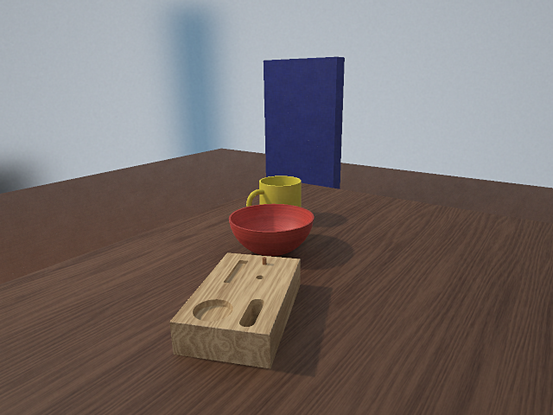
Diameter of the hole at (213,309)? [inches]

1.6 in

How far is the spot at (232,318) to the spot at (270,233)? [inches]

7.7 in

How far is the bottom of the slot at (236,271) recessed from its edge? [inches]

0.2 in

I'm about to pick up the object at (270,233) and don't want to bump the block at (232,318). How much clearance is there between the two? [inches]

1.8 in

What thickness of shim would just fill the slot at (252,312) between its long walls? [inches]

0.6 in

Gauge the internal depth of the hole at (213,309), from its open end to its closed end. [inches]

0.3 in

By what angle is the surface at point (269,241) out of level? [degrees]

71°

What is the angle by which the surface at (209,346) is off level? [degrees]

90°

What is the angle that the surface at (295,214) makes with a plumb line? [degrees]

16°

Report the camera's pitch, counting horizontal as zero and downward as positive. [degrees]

18°

